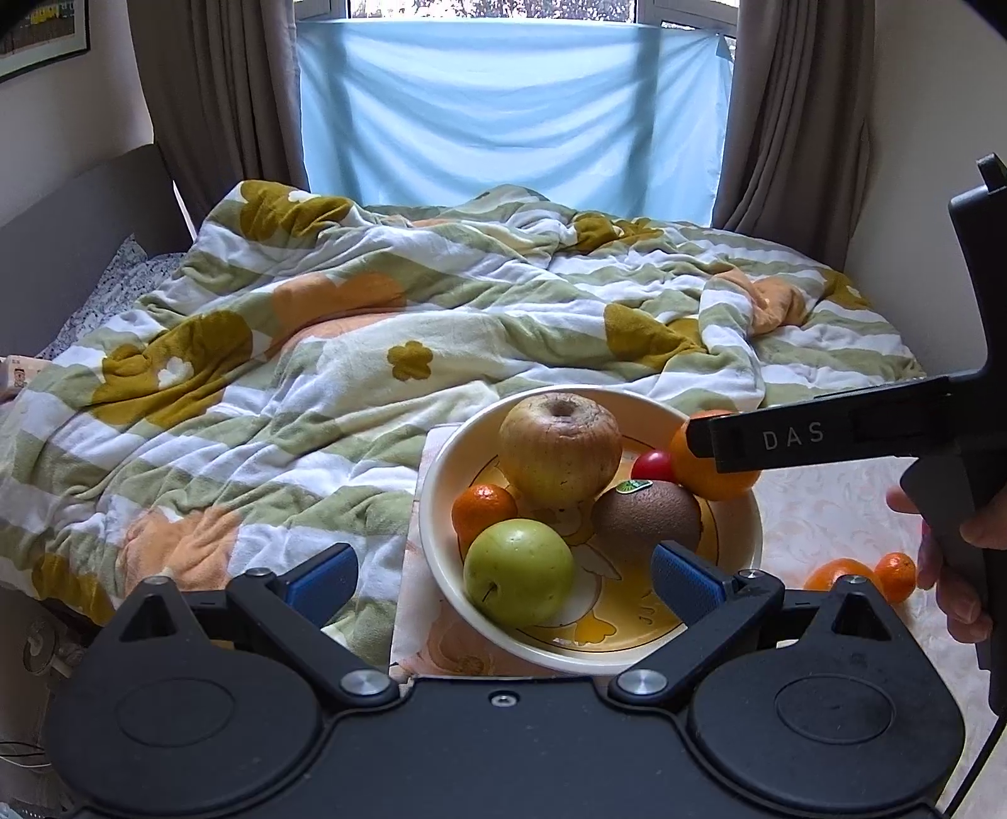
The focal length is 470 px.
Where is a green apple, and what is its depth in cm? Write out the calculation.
Pixel: (519, 567)
Edges: (480, 610), (557, 534)
Apparent size = sqrt((557 - 480)^2 + (610 - 534)^2) = 108 px
Physical size: about 5.1 cm
Distance from the camera = focal length * physical size / apparent size = 470 * 5.1 / 108 = 22.2 cm
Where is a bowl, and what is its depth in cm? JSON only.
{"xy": [613, 618], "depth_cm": 23.2}
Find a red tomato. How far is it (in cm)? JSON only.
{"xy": [655, 465], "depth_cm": 27.7}
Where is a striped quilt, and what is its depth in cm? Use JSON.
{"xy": [246, 419], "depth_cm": 62.1}
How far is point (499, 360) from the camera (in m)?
0.667
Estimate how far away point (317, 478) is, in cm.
53.8
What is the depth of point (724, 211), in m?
1.212
